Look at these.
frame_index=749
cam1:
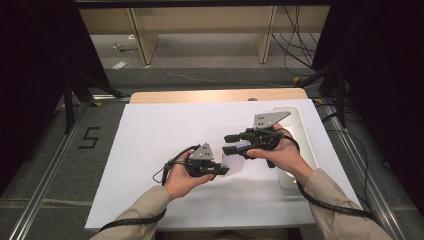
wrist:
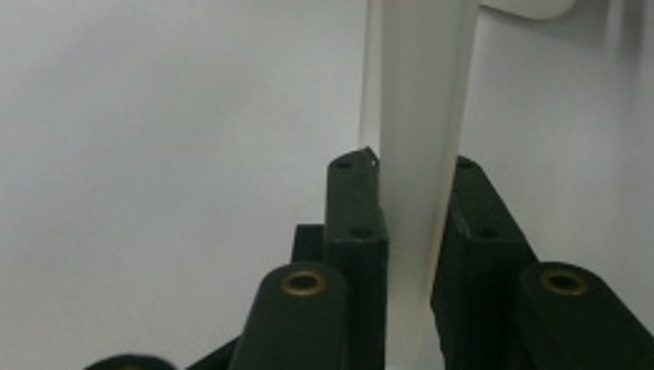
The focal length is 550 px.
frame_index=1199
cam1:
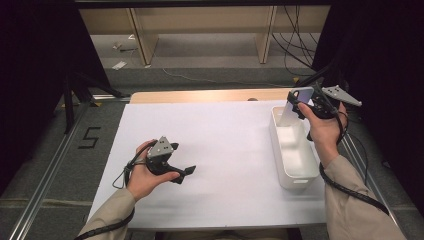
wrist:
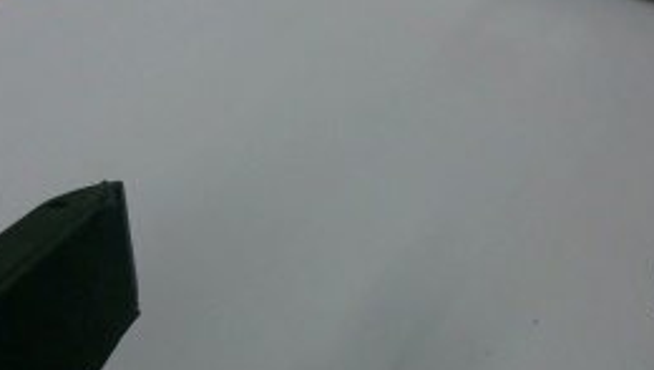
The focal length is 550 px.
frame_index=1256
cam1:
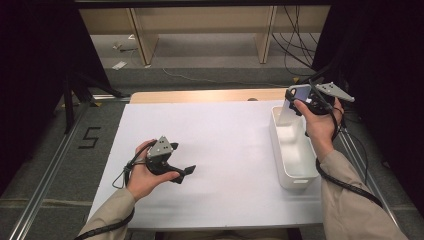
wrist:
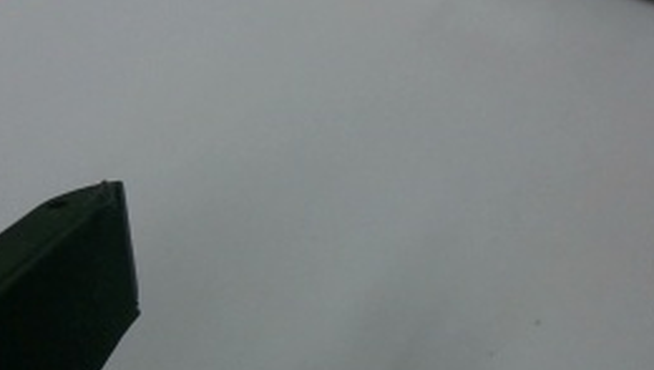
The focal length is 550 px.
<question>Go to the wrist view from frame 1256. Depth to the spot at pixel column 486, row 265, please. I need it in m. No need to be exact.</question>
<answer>0.21 metres</answer>
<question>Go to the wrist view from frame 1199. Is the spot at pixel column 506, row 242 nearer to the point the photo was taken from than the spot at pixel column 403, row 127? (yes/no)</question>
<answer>yes</answer>
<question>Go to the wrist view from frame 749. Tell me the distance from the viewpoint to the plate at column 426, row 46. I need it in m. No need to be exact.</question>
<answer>0.06 metres</answer>
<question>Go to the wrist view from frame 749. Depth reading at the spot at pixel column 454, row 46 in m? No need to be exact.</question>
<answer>0.06 metres</answer>
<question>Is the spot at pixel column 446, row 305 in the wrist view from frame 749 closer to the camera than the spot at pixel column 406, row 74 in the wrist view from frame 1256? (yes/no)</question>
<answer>yes</answer>
